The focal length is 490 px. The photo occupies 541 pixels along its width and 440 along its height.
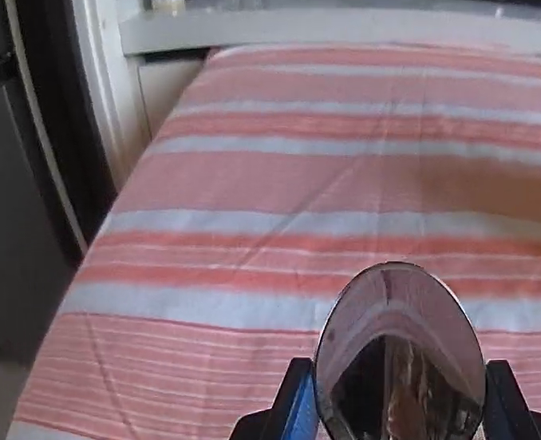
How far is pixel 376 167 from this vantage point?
389 millimetres

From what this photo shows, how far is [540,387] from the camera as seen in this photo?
0.218 m

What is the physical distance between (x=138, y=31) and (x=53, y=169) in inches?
10.30

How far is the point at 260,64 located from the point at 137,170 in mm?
243

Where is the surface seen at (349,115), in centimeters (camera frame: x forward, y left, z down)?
(46.8, -7.4, -10.2)

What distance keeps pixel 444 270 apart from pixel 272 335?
11.5 centimetres

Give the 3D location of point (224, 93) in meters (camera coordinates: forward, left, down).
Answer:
(0.534, 0.055, -0.138)

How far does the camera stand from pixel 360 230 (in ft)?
1.086

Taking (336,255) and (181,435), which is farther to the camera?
(336,255)

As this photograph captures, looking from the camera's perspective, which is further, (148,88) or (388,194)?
(148,88)

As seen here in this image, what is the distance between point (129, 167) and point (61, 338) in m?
0.494

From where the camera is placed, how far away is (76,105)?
2.230ft

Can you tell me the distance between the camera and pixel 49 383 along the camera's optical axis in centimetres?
26.1

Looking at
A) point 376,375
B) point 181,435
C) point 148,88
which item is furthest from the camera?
point 148,88

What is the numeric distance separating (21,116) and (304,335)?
25.77 inches

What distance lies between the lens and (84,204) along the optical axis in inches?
31.15

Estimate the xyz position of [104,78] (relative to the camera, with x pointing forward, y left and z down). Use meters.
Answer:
(0.659, 0.246, -0.198)

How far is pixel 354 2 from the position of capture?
25.01 inches

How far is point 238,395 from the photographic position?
0.243 metres

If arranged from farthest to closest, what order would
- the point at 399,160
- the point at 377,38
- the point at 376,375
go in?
the point at 377,38
the point at 399,160
the point at 376,375

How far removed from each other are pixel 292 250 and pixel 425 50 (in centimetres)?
41.5

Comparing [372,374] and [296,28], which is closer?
[372,374]

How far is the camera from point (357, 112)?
0.470 metres
